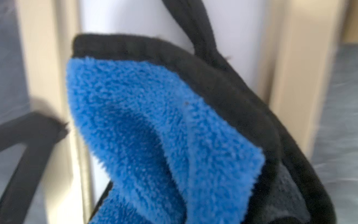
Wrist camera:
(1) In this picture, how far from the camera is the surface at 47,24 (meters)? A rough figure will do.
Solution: Maybe 0.11 m.
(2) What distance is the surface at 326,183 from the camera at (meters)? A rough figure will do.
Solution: Somewhere near 0.09 m.
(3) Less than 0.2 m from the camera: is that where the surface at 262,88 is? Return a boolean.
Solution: true
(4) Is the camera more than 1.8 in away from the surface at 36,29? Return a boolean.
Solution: true
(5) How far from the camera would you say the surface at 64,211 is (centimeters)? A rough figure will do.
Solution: It's roughly 13 cm from the lens.
